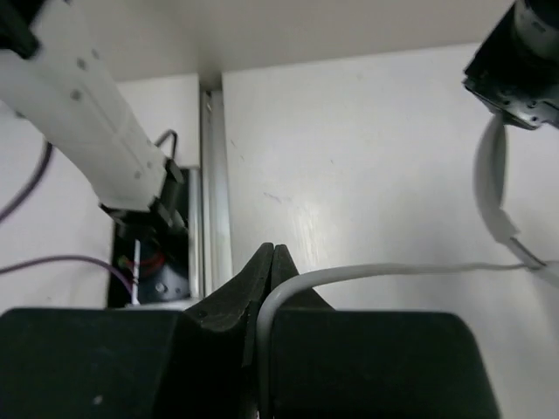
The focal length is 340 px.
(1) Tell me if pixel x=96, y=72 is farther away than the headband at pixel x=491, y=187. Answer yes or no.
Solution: no
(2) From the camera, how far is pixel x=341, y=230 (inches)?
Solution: 18.9 inches
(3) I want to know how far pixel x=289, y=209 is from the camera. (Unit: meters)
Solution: 0.496 meters
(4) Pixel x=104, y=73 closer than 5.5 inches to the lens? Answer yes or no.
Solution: no
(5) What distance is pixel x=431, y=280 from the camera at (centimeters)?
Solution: 44.5 centimeters
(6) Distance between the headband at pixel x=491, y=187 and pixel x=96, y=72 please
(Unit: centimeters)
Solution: 30.9 centimeters
